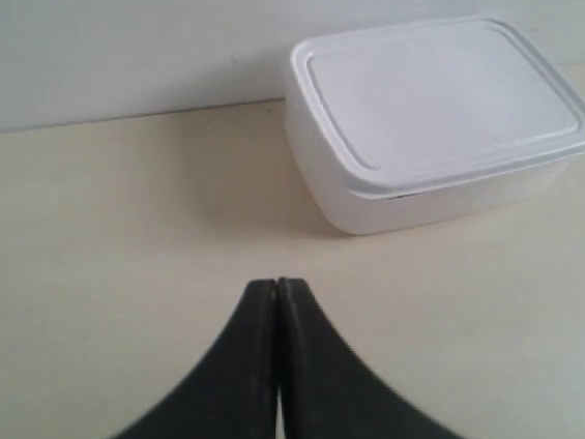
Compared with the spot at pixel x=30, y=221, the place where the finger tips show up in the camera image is lower.
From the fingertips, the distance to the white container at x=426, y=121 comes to 23 cm.
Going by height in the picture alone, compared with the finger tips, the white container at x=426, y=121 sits higher.
